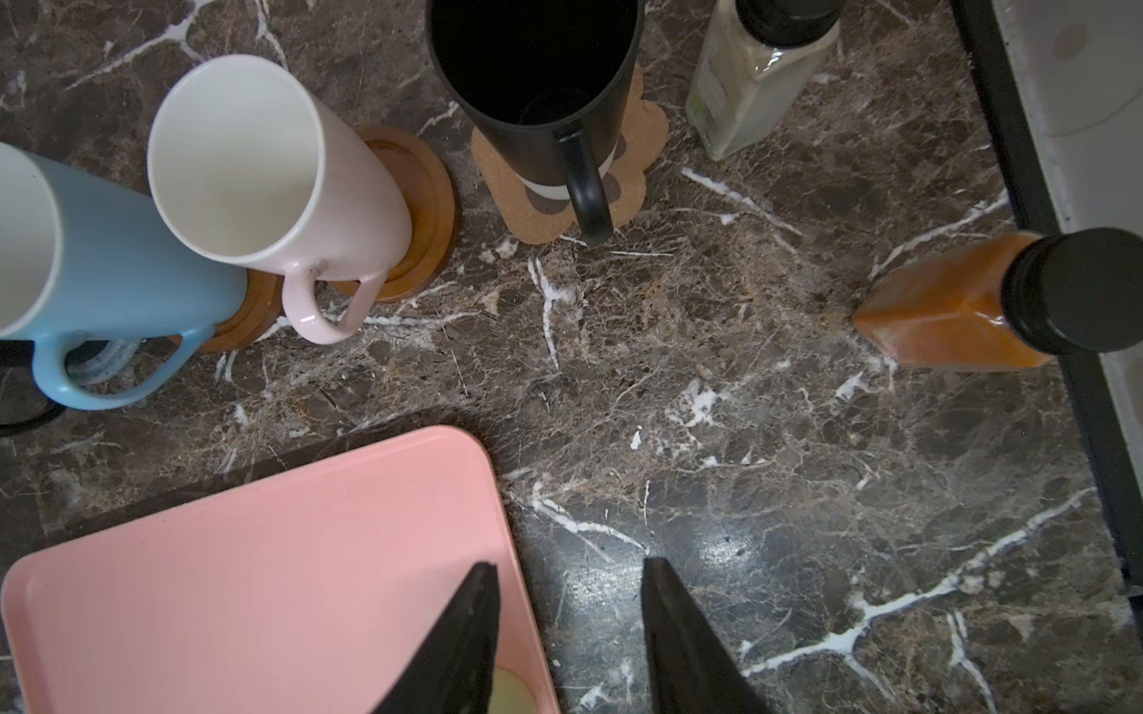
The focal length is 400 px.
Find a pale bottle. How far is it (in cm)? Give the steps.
Pixel: (748, 81)
Edges: (699, 55), (803, 87)
Size in the image = sqrt((803 - 699)^2 + (87 - 55)^2) = 109 px
Physical size ≈ 5.3 cm
Distance = focal length * physical size / size in the image = 400 * 5.3 / 109 = 19.4 cm
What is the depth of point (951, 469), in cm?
24.3
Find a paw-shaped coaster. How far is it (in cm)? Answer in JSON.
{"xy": [643, 154], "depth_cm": 25.5}
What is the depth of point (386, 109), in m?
0.278
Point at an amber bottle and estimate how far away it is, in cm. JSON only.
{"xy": [946, 315], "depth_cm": 17.9}
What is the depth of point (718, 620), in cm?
25.6
